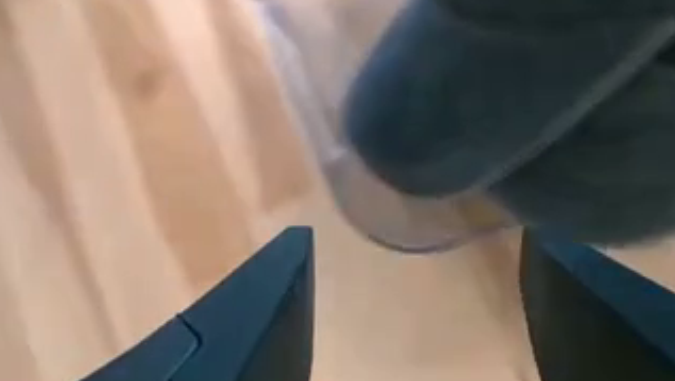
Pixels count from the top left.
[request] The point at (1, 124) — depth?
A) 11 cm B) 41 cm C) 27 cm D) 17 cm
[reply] B)
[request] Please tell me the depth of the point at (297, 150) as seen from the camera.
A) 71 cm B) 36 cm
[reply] B)
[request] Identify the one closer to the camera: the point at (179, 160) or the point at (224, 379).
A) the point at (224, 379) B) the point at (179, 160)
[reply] A)
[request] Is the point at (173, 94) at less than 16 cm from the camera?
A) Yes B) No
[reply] B)
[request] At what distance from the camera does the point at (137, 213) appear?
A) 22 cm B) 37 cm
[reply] B)
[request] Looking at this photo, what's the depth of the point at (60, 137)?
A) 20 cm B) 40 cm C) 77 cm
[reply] B)
